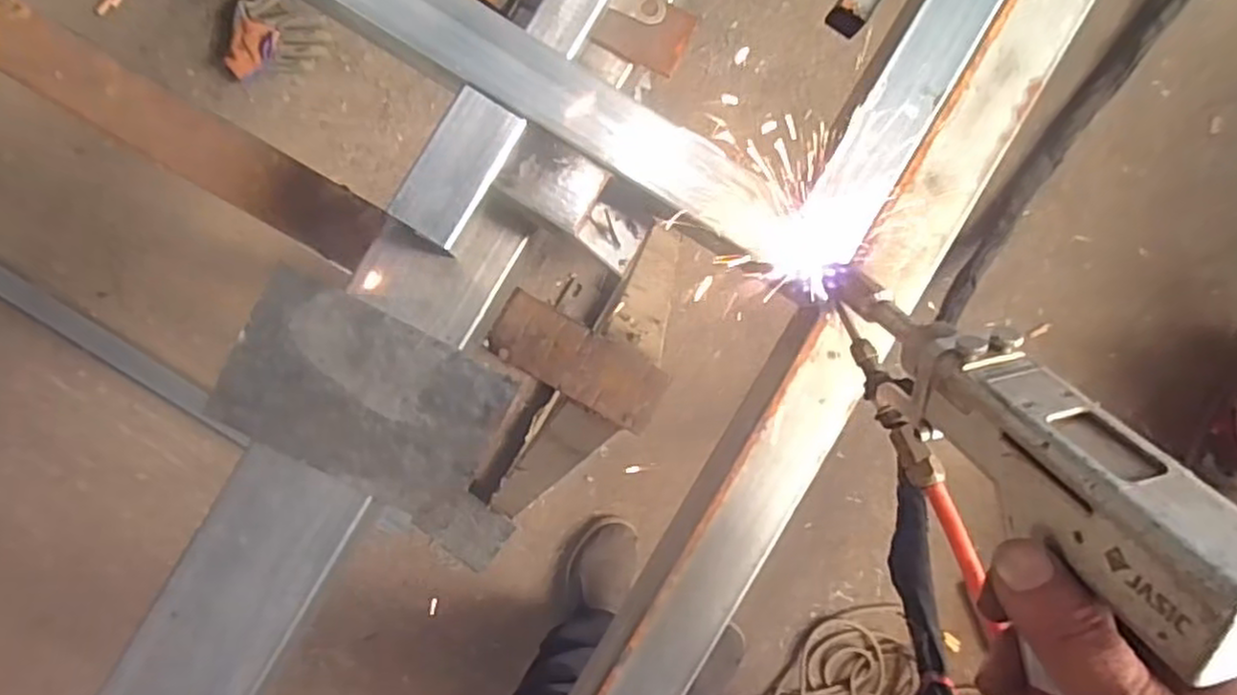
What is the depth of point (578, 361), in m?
0.513
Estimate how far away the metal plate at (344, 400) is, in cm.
42.7
